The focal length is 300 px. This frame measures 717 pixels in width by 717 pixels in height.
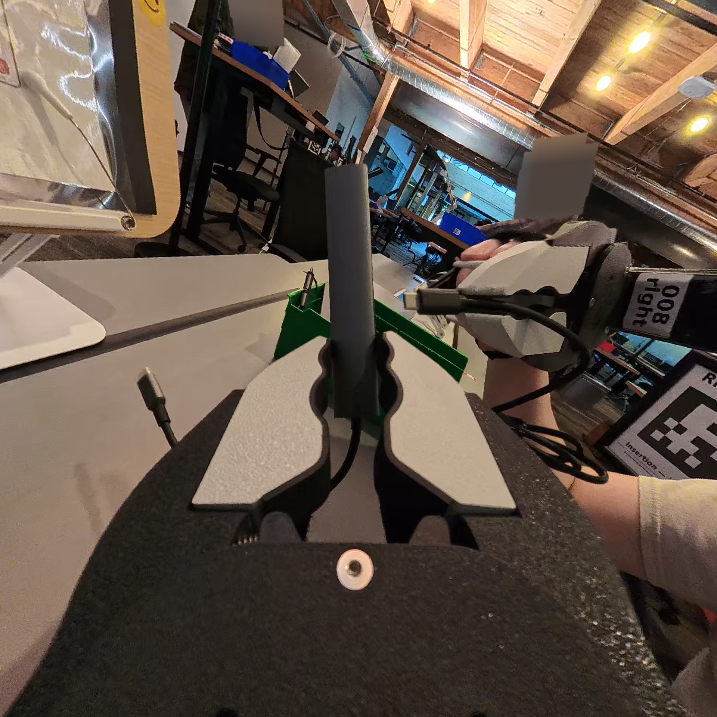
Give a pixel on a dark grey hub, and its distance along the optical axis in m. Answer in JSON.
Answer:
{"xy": [347, 248], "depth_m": 0.142}

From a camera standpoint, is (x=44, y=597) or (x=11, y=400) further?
(x=11, y=400)

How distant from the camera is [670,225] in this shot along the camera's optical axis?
4754 millimetres

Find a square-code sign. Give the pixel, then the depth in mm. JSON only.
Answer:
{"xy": [675, 427], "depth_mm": 659}

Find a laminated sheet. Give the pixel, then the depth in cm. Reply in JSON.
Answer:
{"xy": [58, 116], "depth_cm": 21.2}

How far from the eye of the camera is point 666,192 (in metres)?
4.449

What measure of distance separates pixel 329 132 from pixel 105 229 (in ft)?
9.568

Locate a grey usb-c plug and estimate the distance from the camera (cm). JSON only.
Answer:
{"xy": [434, 301], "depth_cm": 14.1}

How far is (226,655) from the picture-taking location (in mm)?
40

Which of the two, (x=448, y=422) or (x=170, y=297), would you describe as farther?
(x=170, y=297)

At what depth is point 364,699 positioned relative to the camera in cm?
3.7

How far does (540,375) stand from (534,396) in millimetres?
73

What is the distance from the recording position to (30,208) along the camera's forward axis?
0.206 m

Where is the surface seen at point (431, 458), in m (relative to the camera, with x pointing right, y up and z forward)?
(0.018, -0.024, 0.073)

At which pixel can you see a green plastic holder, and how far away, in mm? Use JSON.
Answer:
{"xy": [306, 326], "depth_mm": 401}

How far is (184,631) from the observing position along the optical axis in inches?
1.67

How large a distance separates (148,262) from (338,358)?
514 millimetres

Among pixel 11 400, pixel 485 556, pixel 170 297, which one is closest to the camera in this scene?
pixel 485 556

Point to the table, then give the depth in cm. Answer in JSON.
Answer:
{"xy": [155, 295], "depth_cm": 43.2}

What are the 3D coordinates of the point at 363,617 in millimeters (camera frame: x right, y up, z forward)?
(1, -38, 44)

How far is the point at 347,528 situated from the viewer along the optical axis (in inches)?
11.17

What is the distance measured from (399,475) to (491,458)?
2.4 cm

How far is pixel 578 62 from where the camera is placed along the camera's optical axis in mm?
3899
